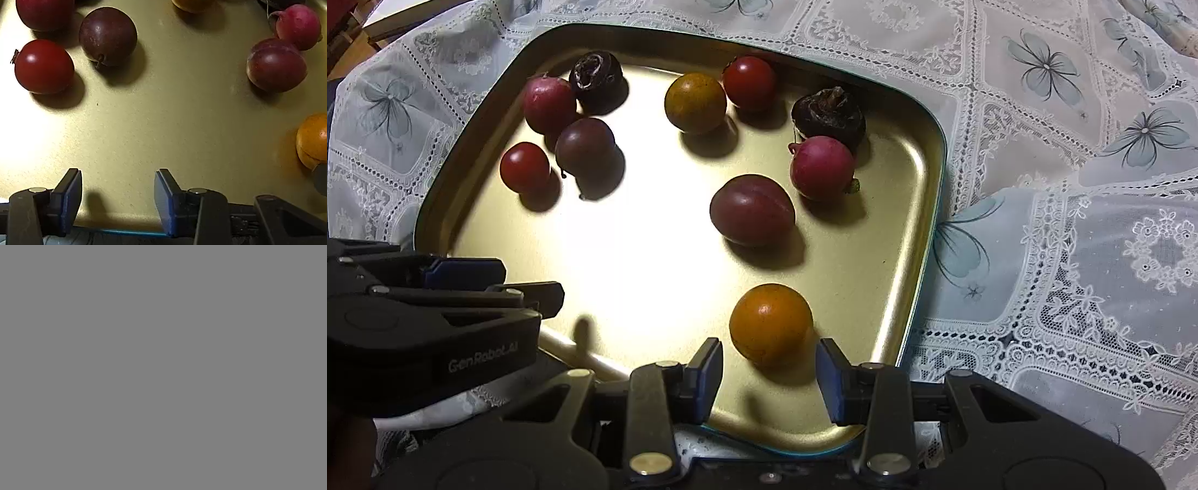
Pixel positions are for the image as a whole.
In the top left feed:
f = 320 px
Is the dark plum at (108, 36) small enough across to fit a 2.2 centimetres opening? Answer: Nope.
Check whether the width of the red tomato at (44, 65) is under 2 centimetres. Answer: Nope.
